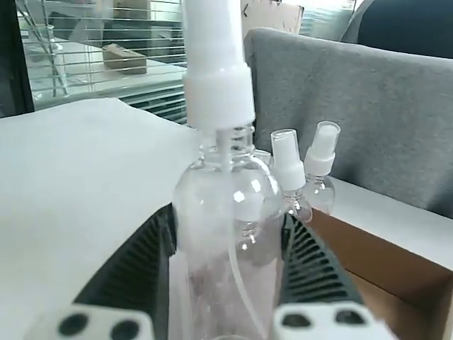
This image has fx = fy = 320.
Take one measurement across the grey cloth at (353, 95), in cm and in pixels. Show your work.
Physical size ≈ 19.2 cm
Endpoints: (340, 179), (362, 46)
Apparent size = √((362 − 340)² + (179 − 46)²) = 135 px
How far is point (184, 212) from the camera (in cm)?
12.1
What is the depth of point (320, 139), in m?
0.264
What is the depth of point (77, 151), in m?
0.474
